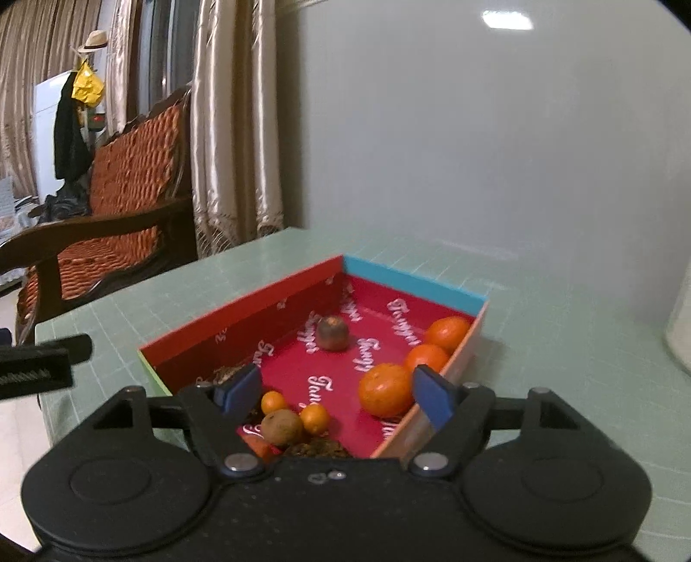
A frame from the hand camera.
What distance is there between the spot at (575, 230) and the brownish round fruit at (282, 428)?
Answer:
18.2 inches
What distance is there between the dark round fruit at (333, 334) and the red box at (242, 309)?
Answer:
3.3 inches
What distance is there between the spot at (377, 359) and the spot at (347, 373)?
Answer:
1.3 inches
